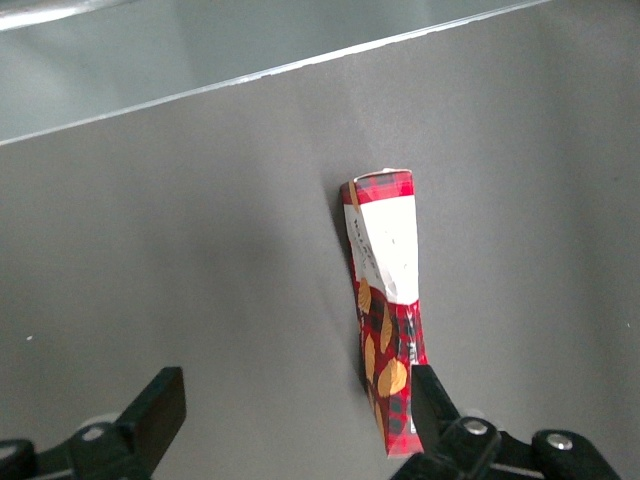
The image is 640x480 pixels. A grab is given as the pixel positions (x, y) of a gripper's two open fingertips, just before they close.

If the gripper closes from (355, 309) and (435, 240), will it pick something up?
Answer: Yes

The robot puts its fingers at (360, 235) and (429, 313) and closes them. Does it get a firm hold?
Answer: No

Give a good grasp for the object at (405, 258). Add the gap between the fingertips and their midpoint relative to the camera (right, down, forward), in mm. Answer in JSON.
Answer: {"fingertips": [[353, 305], [438, 268]], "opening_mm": 71, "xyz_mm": [56, 32, 298]}

